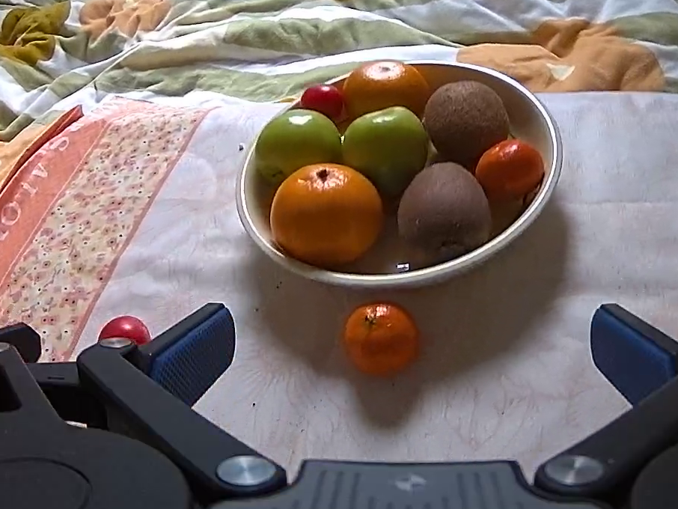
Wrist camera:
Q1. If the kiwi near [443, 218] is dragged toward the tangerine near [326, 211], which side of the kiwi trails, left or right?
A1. Right

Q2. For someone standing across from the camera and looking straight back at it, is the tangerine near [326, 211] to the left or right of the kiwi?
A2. Right

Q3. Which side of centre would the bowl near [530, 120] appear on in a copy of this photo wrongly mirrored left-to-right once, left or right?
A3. Left

